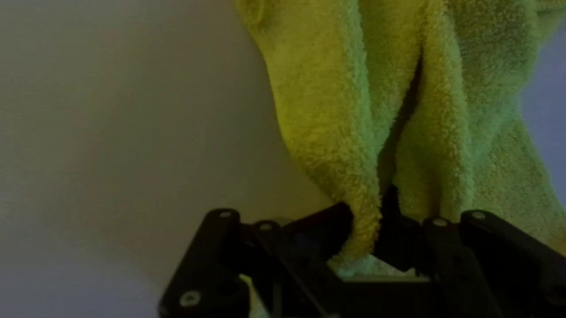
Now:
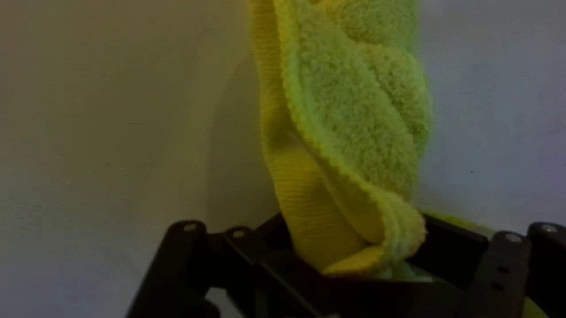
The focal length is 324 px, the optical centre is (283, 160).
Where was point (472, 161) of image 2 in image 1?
out of view
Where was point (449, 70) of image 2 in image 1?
out of view
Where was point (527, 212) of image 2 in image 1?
out of view
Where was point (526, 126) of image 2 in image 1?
out of view
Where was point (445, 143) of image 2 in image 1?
out of view
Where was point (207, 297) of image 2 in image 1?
on the gripper
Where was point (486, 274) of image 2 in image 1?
on the gripper
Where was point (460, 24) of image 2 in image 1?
out of view
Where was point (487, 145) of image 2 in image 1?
out of view
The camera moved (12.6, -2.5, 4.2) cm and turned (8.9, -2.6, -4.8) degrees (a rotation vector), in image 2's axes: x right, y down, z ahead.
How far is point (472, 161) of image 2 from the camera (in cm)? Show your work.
Same point in image 1: out of view, so can't triangulate
Estimated depth ≈ 15.8 cm
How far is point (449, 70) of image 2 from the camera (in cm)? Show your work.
Same point in image 1: out of view, so can't triangulate
Estimated depth ≈ 15.1 cm
